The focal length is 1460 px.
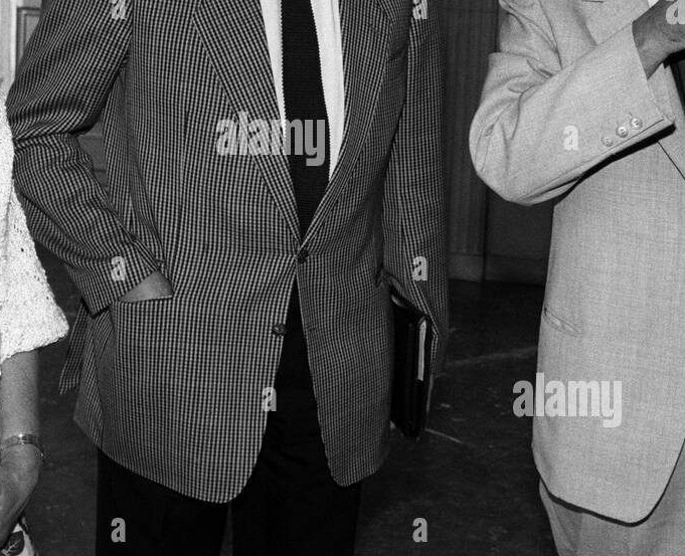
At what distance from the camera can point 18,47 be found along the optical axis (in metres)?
7.22

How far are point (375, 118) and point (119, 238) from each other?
16.8 inches

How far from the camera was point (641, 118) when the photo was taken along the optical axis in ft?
6.30

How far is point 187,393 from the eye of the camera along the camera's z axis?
217cm

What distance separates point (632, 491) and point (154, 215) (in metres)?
0.79

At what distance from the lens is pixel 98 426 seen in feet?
7.54

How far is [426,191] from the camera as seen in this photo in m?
2.41

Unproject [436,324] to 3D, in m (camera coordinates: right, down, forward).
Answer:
(0.15, 0.07, 2.40)

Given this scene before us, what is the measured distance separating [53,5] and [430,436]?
3020mm

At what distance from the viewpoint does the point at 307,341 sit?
218cm

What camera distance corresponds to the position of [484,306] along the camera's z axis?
685 centimetres

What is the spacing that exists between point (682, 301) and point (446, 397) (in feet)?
10.9

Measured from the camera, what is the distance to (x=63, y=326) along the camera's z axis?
1.82m

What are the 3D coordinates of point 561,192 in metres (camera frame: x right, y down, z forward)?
(0.31, -0.12, 2.11)

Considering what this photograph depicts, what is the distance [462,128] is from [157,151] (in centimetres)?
528

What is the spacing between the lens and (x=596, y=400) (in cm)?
208

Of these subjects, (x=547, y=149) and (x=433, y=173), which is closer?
(x=547, y=149)

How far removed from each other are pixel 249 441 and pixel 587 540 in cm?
51

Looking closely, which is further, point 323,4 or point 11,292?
point 323,4

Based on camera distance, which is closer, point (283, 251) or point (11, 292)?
point (11, 292)

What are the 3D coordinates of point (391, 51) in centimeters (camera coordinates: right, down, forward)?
(8, -35, 226)
